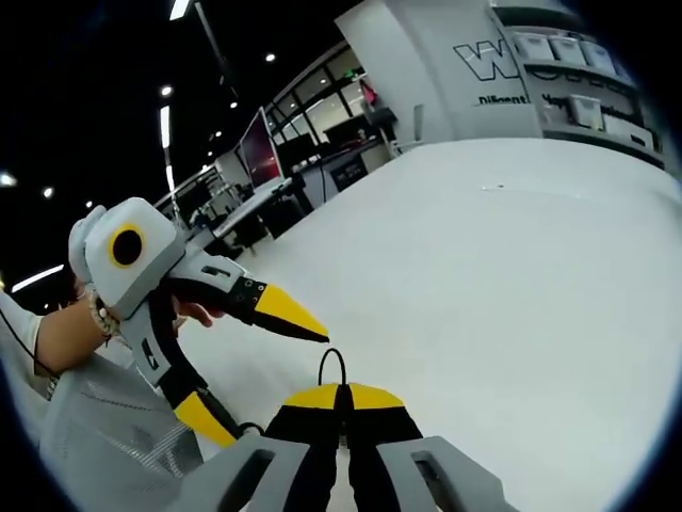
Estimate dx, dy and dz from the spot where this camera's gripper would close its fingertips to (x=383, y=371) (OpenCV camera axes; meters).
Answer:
(0.028, 0.019, 0.044)

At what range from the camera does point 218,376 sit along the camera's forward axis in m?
0.241

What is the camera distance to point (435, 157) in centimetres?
61.4

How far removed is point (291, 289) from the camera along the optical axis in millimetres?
331

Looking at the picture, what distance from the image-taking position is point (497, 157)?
1.424 ft

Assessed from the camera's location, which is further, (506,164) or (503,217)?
(506,164)

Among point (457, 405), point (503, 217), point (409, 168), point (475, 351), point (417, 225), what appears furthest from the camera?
point (409, 168)

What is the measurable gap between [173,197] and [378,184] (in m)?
4.671

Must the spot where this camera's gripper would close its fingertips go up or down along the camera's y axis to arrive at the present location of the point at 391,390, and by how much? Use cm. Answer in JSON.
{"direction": "down", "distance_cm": 2.9}

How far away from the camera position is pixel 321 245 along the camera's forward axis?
40.8 centimetres

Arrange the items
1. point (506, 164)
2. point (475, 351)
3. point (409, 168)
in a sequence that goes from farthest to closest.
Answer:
point (409, 168), point (506, 164), point (475, 351)

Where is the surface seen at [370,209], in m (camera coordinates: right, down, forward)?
(0.055, -0.130, 0.453)

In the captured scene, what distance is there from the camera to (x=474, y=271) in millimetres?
206

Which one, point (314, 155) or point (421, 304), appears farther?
point (314, 155)

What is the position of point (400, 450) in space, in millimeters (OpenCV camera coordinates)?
(16, 51, 48)

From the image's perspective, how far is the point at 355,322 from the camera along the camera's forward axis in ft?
0.742

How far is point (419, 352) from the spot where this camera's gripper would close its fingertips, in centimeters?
7.2

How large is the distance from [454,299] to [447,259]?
0.063 m

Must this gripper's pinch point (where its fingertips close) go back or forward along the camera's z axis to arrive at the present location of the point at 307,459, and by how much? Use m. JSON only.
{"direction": "back", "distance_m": 0.080}

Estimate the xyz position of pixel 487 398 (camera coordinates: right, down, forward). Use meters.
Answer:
(0.098, 0.086, 0.113)

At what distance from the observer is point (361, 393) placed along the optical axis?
87 millimetres

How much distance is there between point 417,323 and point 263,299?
13.4 centimetres

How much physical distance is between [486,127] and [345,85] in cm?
217.3

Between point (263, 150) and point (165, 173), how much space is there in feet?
13.637

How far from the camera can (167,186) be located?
3224 millimetres

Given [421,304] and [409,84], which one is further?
[409,84]

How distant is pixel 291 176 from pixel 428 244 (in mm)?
466
